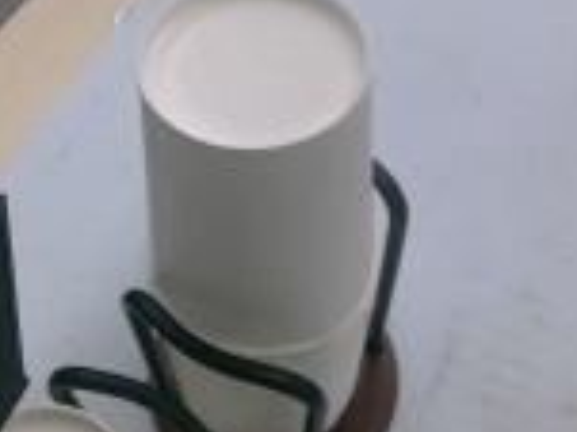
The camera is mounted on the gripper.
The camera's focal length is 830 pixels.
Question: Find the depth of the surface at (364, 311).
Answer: Roughly 10.8 inches

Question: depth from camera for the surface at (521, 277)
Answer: Roughly 15.5 inches

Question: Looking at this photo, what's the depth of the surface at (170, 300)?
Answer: Roughly 9.8 inches

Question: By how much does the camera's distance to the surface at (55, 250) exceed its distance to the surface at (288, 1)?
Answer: Roughly 7.5 inches

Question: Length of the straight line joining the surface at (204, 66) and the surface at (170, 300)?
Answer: Roughly 3.3 inches

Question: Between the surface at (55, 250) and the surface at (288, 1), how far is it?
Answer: Roughly 9.2 inches

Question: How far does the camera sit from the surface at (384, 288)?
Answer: Roughly 12.3 inches

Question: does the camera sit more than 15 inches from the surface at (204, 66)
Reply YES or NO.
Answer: NO

